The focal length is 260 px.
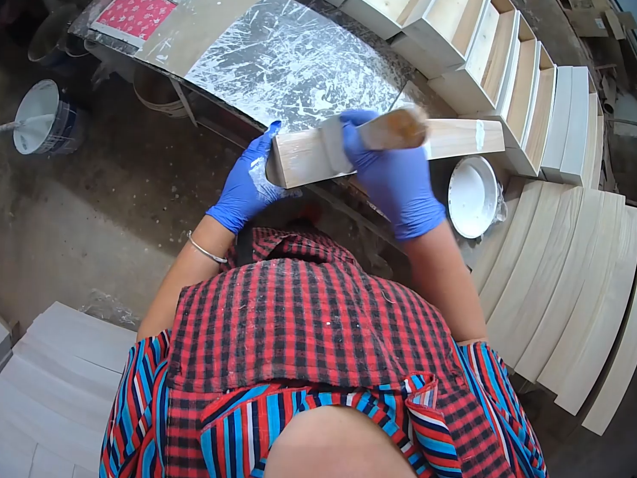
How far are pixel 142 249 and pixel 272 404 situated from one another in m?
1.201

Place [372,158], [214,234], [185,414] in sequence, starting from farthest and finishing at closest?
[214,234] > [372,158] > [185,414]

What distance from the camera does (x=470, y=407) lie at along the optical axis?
140 mm

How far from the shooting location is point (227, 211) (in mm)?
344

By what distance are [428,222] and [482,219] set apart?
57.0 cm

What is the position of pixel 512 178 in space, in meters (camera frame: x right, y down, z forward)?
(0.716, -0.235, 0.764)

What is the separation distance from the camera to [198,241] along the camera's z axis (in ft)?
1.065

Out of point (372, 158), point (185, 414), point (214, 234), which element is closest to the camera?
point (185, 414)

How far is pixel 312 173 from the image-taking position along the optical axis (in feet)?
1.184

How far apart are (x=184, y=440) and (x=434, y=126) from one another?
0.550m

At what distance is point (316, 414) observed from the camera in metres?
0.148

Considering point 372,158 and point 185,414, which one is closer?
point 185,414

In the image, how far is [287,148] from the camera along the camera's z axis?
345 millimetres

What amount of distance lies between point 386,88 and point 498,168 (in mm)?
549

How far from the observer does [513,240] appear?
0.647 meters

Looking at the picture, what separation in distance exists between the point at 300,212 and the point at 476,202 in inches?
28.34

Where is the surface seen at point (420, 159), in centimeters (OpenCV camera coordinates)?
(10.3, -8.1, 24.5)

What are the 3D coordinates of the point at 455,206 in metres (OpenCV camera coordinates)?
(0.379, -0.093, 0.655)

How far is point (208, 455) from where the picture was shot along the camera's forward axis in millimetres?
99

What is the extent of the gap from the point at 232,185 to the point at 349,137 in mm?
187

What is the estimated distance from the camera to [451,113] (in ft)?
2.050
